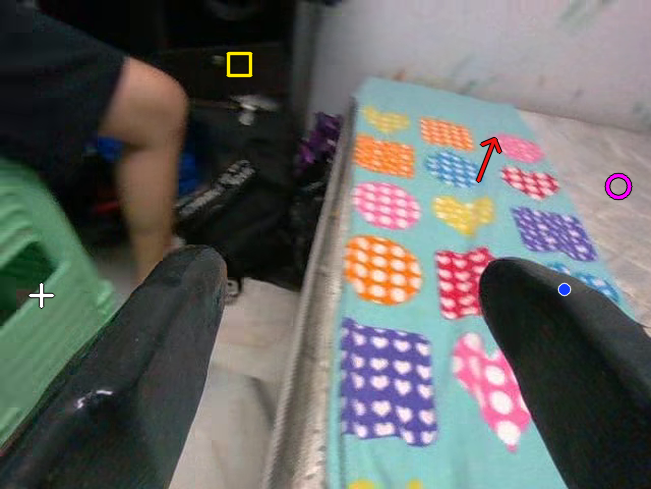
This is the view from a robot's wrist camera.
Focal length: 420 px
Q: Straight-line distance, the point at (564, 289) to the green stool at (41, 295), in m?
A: About 0.783 m.
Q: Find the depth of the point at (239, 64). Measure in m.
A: About 0.933 m.
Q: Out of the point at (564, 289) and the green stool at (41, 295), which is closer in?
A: The point at (564, 289).
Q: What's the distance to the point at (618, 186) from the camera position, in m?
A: About 0.963 m.
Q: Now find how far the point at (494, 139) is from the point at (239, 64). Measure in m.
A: About 0.645 m.
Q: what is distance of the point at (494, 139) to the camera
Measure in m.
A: About 1.040 m.
